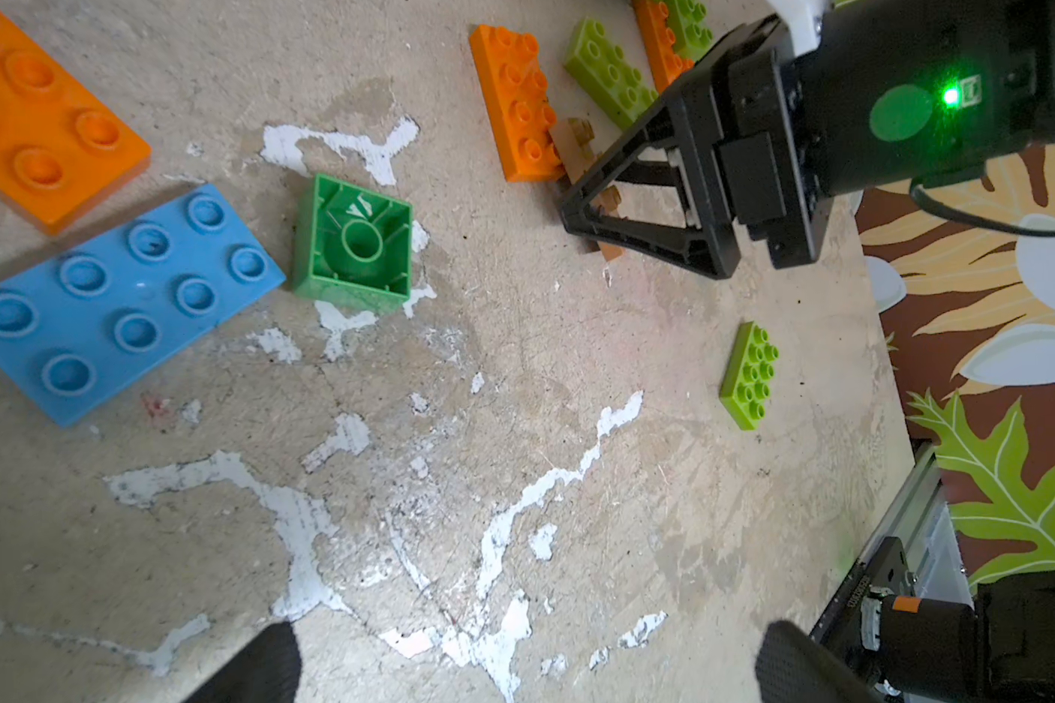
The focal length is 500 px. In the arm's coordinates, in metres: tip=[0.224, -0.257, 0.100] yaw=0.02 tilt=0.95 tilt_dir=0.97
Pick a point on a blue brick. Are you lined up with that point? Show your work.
Blue brick: at (94, 316)
Spot straight below the gripper: (358, 593)
Offset right in the picture ≈ -0.077 m
Offset up in the picture ≈ 0.068 m
Picture right, in the arm's axes = (cos(yaw), sin(yaw)) = (cos(0.02), sin(0.02)) = (1.000, 0.020)
Picture up, in the arm's axes = (-sin(yaw), cos(yaw)) = (-0.020, 1.000)
Move = offset right * picture right + offset up * picture up = -0.077 * (1.000, 0.020) + 0.068 * (-0.020, 1.000) = (-0.078, 0.066) m
New position = tip + move = (0.224, -0.257) + (-0.078, 0.066) = (0.146, -0.191) m
Distance to move = sqrt((-0.078)^2 + 0.066^2) = 0.102 m
Lined up (within 0.02 m)? 0.102 >= 0.02, so no
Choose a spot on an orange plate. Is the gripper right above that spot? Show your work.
Orange plate: at (504, 53)
Spot straight below the gripper: (358, 593)
Offset right in the picture ≈ 0.039 m
Offset up in the picture ≈ 0.209 m
Picture right, in the arm's axes = (cos(yaw), sin(yaw)) = (cos(0.02), sin(0.02)) = (1.000, 0.020)
Picture up, in the arm's axes = (-sin(yaw), cos(yaw)) = (-0.020, 1.000)
Move = offset right * picture right + offset up * picture up = 0.039 * (1.000, 0.020) + 0.209 * (-0.020, 1.000) = (0.035, 0.210) m
New position = tip + move = (0.224, -0.257) + (0.035, 0.210) = (0.259, -0.047) m
Distance to move = sqrt(0.035^2 + 0.210^2) = 0.213 m
Lined up (within 0.02 m)? 0.213 >= 0.02, so no
